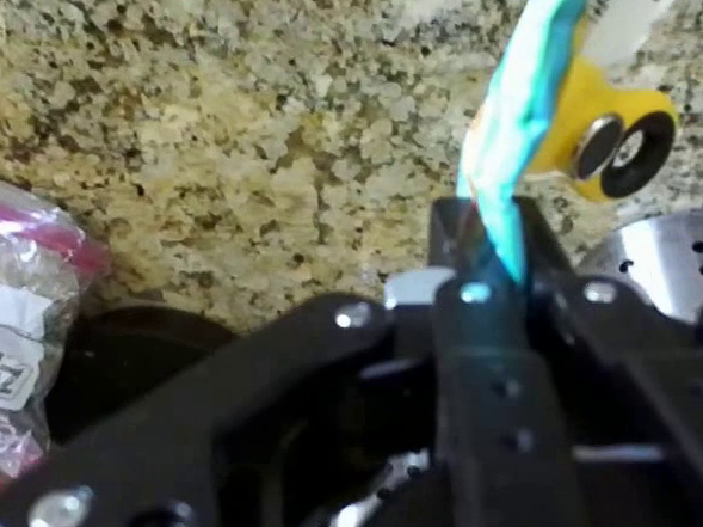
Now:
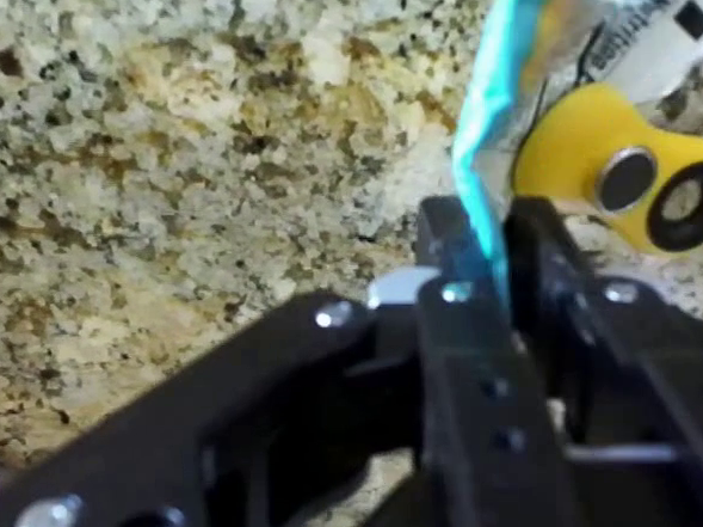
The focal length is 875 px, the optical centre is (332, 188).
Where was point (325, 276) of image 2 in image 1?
[354, 73]
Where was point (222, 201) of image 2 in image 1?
[283, 10]
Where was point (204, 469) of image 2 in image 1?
on the gripper
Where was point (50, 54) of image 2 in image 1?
out of view
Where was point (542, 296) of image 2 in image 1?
on the gripper
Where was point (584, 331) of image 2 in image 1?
on the gripper
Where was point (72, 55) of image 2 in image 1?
out of view
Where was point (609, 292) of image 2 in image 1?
on the gripper
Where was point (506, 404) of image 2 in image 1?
on the gripper
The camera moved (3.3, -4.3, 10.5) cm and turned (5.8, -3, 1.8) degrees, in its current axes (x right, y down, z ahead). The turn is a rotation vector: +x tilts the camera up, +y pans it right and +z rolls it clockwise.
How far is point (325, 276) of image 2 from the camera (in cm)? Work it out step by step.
Same point in image 1: (354, 73)
Lens distortion: small
Without the rotation = (354, 73) rotated by (-5.8, 3, -1.8) degrees = (397, 161)
Shift in y = 161 − 276 = -115 px
Pixels from centre = 161 − 188 = -27 px
Depth = (focal length × move down − pixels from centre × move ahead) ÷ shift = (875 × (-4.3) − (-27) × 10.5) ÷ (-115) = (-3762.5 − (-283.5)) ÷ (-115) = -3479 ÷ (-115) = 30.3 cm
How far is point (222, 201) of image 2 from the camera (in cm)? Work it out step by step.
Same point in image 1: (283, 10)
Lens distortion: small
Without the rotation = (283, 10) rotated by (-5.8, 3, -1.8) degrees = (325, 102)
Shift in x = 325 − 222 = 103 px
Pixels from centre = 325 − 332 = -7 px
Depth = (focal length × move right − pixels from centre × move ahead) ÷ shift = (875 × 3.3 − (-7) × 10.5) ÷ 103 = (2887.5 − (-73.5)) ÷ 103 = 2961 ÷ 103 = 28.7 cm
